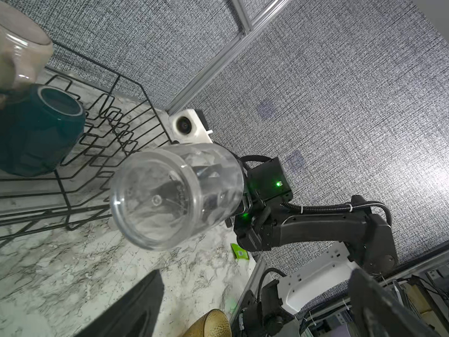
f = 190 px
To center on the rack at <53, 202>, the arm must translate left.
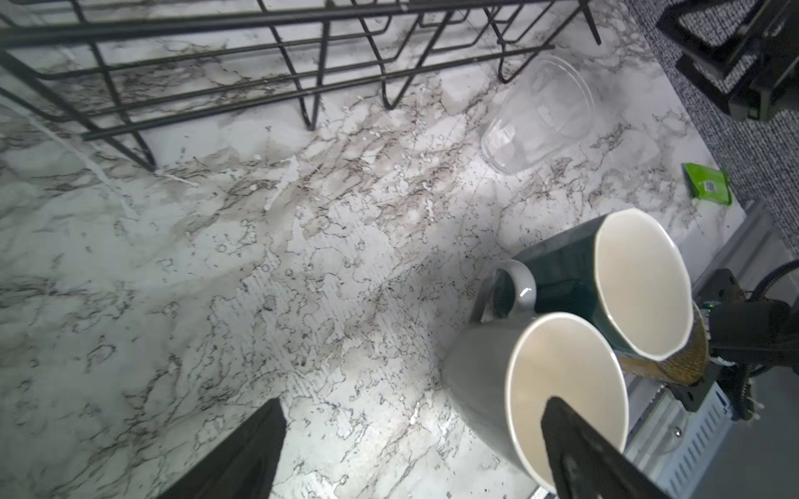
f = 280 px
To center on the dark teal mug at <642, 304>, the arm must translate right.
